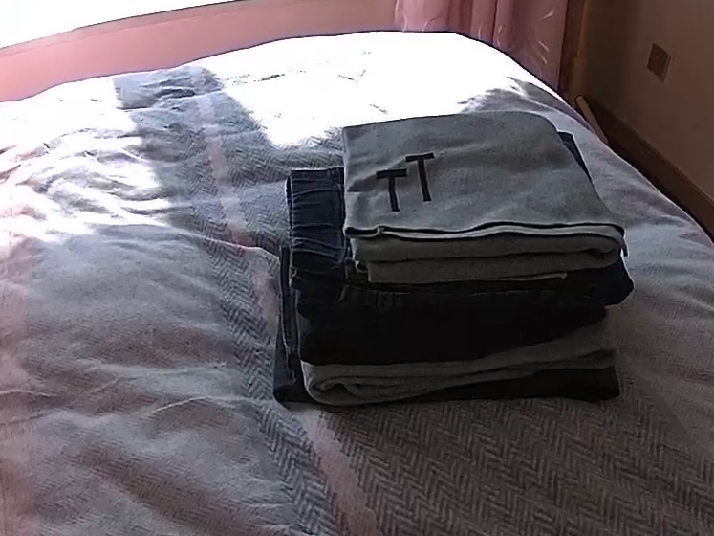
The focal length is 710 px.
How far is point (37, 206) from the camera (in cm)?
81.1
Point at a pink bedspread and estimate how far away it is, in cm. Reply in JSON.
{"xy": [16, 369], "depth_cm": 63.2}
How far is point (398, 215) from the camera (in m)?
0.589
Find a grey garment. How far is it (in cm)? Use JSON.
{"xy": [330, 382], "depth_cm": 60.2}
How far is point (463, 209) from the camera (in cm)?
59.7
